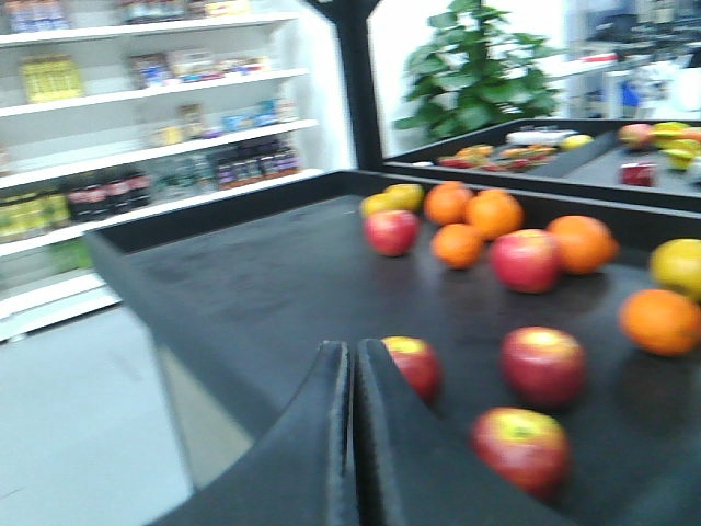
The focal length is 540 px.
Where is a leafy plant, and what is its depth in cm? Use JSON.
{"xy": [478, 77], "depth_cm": 272.8}
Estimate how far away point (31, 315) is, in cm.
250.7
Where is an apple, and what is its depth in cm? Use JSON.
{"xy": [521, 443], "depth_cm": 40.7}
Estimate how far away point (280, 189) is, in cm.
142.0
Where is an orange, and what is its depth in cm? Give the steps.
Position in the image: (658, 318)
Edge pixels: (659, 289), (659, 354)
Size in the image = 354 - 289 = 65 px
True size ≈ 7.2 cm
Distance = focal length · true size / size in the image = 540 · 7.2 / 65 = 59.8 cm
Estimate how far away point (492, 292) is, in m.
0.827
